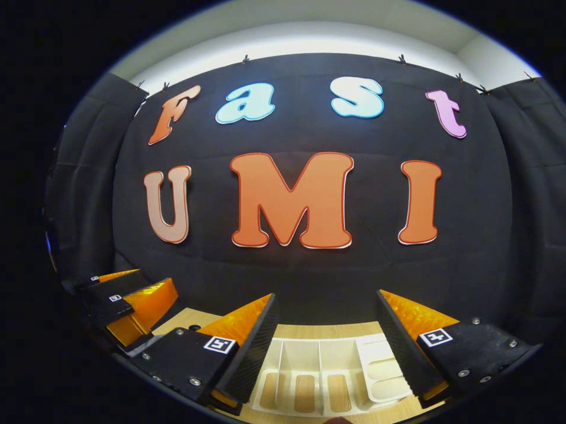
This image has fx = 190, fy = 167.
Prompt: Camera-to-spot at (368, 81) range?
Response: around 49.2 centimeters

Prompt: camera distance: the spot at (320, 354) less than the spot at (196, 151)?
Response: yes

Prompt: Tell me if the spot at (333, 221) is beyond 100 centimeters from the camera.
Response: no

